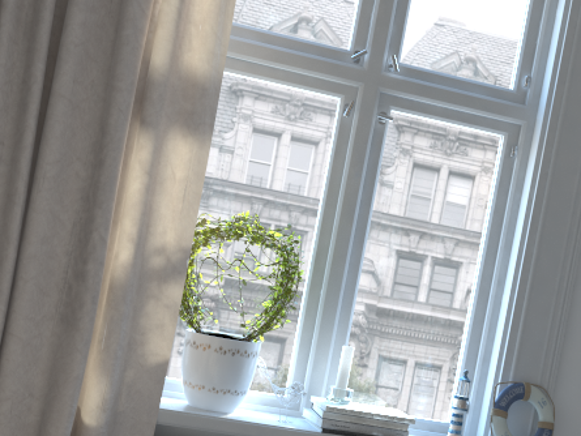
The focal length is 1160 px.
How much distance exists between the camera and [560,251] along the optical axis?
136 inches

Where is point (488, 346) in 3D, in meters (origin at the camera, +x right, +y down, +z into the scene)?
(0.61, 0.39, 3.51)

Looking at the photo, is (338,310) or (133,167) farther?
(338,310)

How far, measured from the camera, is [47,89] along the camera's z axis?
3.10 metres

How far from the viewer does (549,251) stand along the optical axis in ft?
11.3

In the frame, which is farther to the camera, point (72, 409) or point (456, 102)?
point (456, 102)

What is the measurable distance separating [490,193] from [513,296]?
34 cm

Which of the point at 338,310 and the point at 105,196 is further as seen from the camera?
the point at 338,310

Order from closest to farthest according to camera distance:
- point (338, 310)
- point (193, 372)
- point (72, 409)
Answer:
1. point (72, 409)
2. point (193, 372)
3. point (338, 310)

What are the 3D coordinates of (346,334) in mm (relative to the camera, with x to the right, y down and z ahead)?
(168, 351, 3478)

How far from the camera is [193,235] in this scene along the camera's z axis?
10.2ft

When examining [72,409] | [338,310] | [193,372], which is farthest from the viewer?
[338,310]

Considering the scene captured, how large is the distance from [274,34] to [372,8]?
30cm

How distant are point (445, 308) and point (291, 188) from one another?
0.60 m

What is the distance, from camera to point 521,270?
344 centimetres

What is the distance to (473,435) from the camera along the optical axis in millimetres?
3498

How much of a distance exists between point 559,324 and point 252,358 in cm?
94

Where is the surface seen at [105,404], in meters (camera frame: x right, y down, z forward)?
(-0.47, 0.48, 3.02)

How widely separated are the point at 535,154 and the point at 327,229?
2.20 ft

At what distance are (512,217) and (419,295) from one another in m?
0.37

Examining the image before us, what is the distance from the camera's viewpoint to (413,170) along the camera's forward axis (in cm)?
354

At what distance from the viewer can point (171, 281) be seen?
3.10 meters

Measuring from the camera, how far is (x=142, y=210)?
305 centimetres
